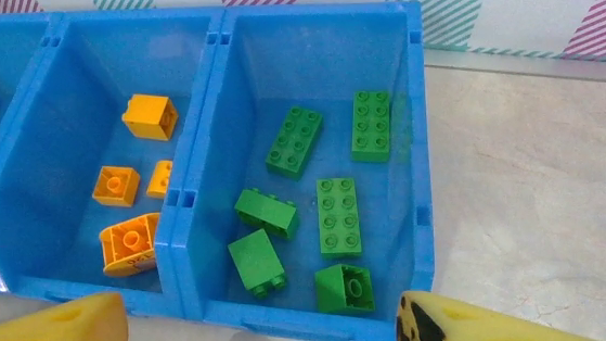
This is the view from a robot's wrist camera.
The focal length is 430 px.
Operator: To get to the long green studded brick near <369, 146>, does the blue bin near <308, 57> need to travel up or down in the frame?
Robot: down
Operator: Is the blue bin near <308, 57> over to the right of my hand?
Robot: yes
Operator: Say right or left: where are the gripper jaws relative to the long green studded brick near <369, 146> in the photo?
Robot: left
